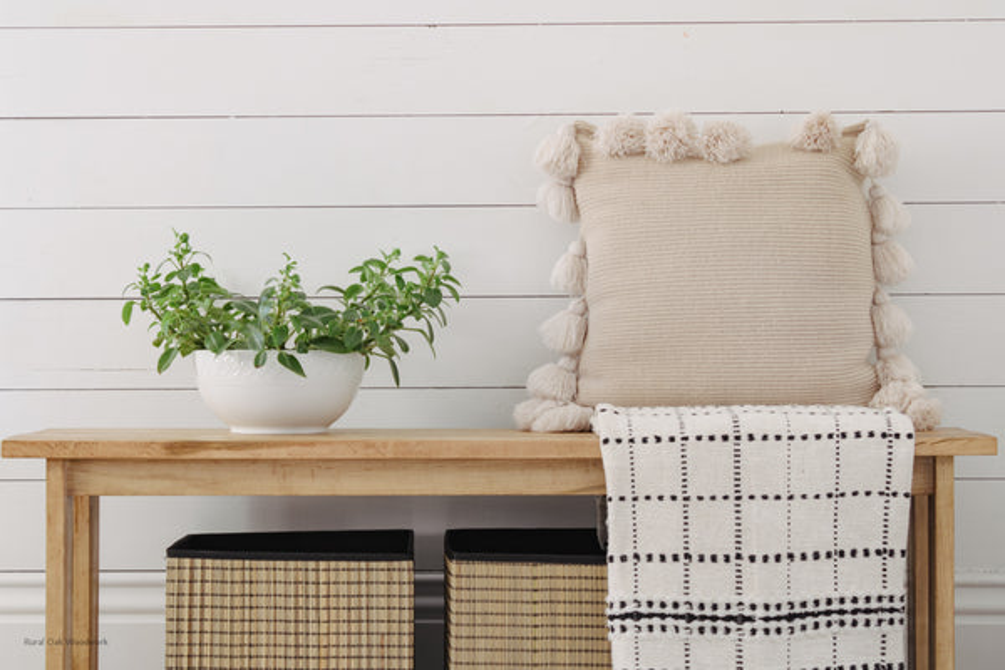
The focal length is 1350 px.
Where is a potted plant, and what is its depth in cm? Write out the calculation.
Pixel: (290, 332)
Endpoints: (126, 322), (444, 322)
Size in the image = 444 - 126 = 318 px
Physical size ≈ 44.5 cm
Depth = focal length × physical size / size in the image = 1350 × 44.5 / 318 = 188.9 cm
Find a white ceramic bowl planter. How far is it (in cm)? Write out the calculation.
Pixel: (278, 391)
Endpoints: (200, 389), (357, 389)
Size in the image = 357 - 200 = 157 px
Physical size ≈ 21.9 cm
Depth = focal length × physical size / size in the image = 1350 × 21.9 / 157 = 188.3 cm
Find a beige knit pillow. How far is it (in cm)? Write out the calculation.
Pixel: (722, 272)
Endpoints: (555, 268), (907, 272)
Size in the image = √((907 - 555)² + (272 - 268)²) = 352 px
Physical size ≈ 50.8 cm
Depth = focal length × physical size / size in the image = 1350 × 50.8 / 352 = 194.8 cm
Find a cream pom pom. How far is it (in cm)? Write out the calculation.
Pixel: (910, 402)
Endpoints: (880, 389), (940, 417)
Size in the image = √((940 - 880)² + (417 - 389)²) = 66 px
Physical size ≈ 9.4 cm
Depth = focal length × physical size / size in the image = 1350 × 9.4 / 66 = 192.3 cm
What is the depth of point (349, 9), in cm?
216.6
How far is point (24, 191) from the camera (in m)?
2.160
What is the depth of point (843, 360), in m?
1.931
